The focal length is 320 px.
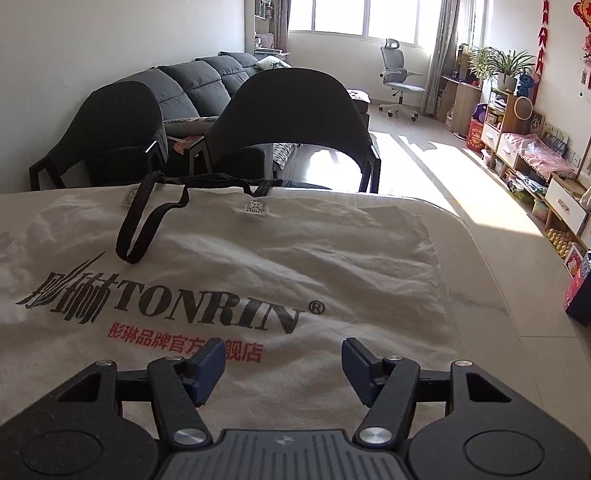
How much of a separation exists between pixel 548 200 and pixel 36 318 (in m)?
2.593

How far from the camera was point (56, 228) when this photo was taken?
29.9 cm

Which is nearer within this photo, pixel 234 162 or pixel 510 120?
pixel 234 162

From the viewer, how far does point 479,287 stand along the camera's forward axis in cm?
25.4

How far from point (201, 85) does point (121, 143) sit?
100.3 centimetres

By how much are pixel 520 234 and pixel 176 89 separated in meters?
2.329

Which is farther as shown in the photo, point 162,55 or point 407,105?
point 407,105

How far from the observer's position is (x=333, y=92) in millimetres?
907

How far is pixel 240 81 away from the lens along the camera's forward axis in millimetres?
2424

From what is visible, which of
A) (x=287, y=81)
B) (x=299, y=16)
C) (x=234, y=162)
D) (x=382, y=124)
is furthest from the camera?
(x=299, y=16)

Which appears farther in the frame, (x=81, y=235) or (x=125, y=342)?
(x=81, y=235)

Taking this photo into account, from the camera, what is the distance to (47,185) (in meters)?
0.927

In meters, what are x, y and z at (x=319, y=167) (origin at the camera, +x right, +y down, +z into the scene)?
(0.180, -0.534, 2.292)

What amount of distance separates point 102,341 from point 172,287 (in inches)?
2.73

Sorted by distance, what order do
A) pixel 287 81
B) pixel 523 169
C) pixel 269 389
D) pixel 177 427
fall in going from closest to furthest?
pixel 177 427, pixel 269 389, pixel 287 81, pixel 523 169

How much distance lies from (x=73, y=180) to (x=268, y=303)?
128.9 centimetres

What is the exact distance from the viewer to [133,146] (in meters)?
1.064

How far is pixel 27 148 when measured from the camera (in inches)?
31.82

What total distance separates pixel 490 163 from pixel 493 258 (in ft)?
5.399

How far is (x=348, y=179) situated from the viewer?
2.151 meters

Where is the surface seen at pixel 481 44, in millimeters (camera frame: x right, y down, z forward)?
(2554, -2757, 3180)

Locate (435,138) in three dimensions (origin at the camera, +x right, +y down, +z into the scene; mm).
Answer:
(1613, -1192, 3281)

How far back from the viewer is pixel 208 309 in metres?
0.214
